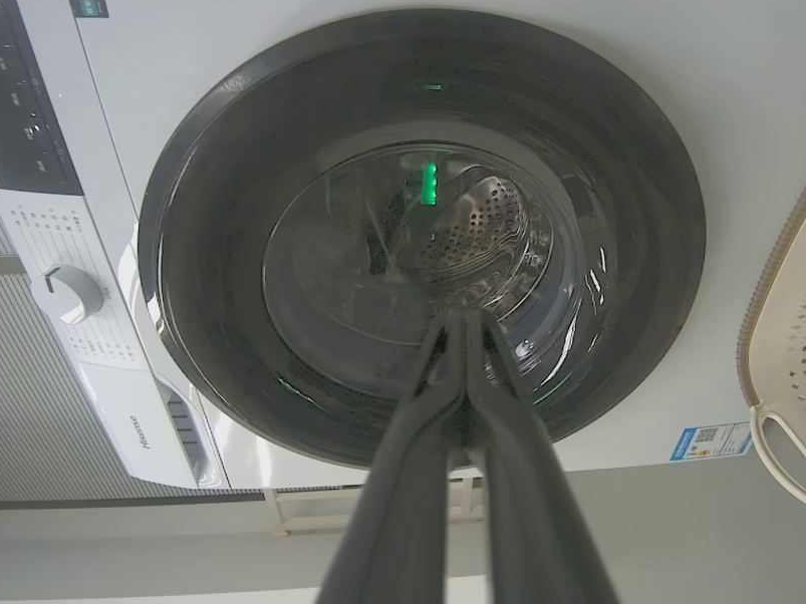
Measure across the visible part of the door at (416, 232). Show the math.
True span ≈ 45.7 cm
Endpoints: (140, 274), (699, 190)
Span in the image = √((699 − 140)² + (274 − 190)²) = 565 px
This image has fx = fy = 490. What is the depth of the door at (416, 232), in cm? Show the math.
Depth = focal length × true span / span in the image = 490 × 45.7 / 565 = 39.6 cm
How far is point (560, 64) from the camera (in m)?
0.33
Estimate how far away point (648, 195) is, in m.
0.40
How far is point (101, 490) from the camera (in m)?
1.64
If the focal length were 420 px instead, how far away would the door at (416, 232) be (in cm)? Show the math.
Depth = focal length × true span / span in the image = 420 × 45.7 / 565 = 34.0 cm
